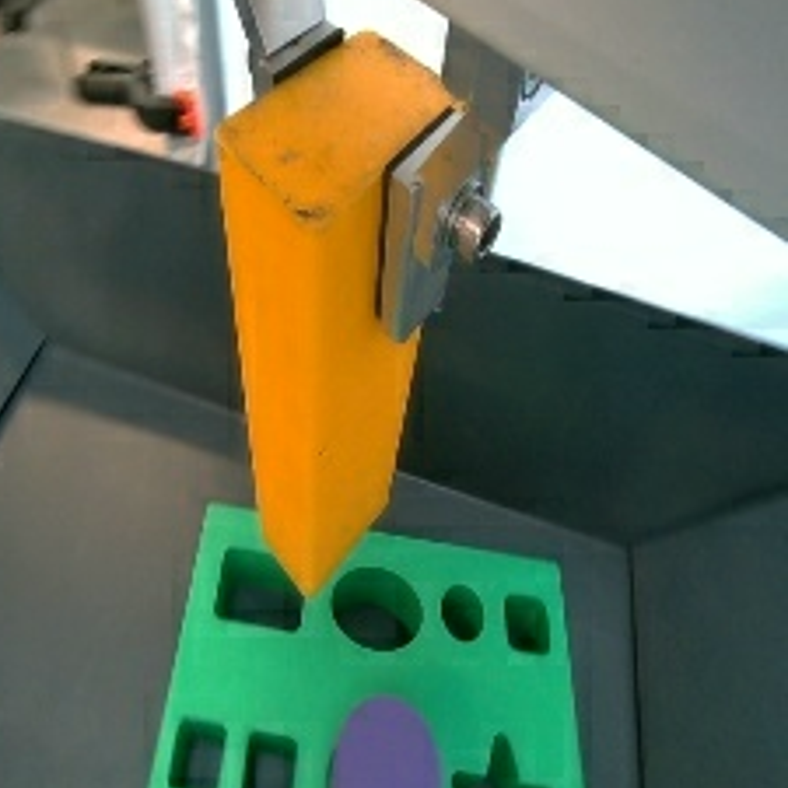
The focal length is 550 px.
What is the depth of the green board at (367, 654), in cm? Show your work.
Physical span ≈ 22.7 cm
Endpoints: (180, 654), (565, 654)
Span in pixels = 565 − 180 = 385 px
Depth = focal length × physical span / span in pixels = 550 × 22.7 / 385 = 32.4 cm
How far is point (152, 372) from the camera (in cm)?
45.6
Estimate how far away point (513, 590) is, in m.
0.342
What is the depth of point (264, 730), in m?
0.298
